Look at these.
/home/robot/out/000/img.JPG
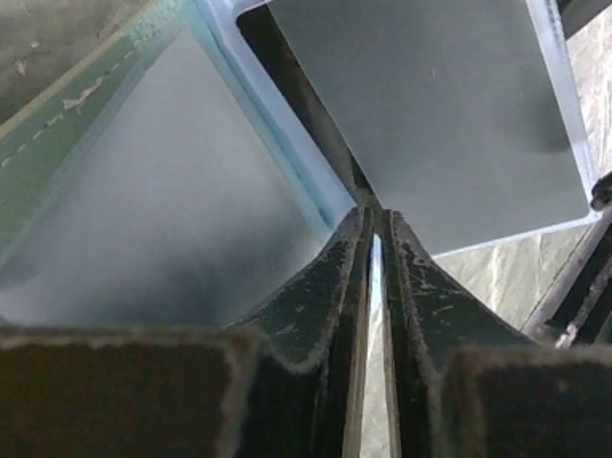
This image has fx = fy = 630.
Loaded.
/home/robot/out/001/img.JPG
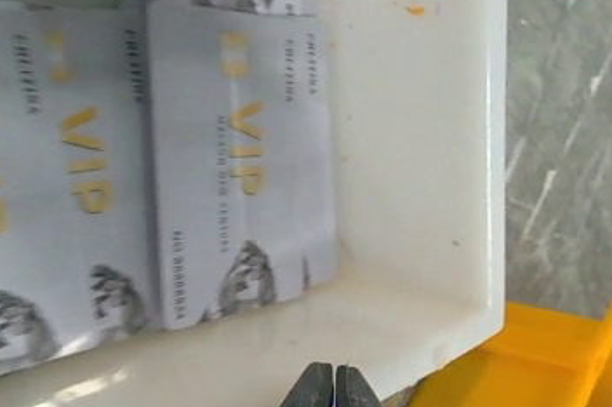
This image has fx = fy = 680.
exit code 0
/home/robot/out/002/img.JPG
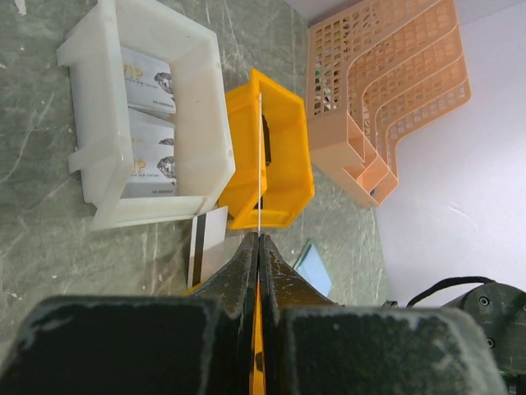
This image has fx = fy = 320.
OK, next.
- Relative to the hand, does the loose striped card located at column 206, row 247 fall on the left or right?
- left
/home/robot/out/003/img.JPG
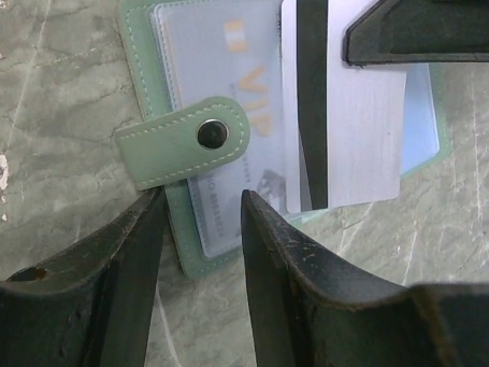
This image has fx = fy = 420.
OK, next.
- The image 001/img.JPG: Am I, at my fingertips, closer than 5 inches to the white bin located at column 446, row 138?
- yes
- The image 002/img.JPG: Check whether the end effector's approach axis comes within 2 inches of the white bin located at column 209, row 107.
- no
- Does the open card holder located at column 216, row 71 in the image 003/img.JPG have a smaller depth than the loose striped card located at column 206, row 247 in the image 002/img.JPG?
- yes
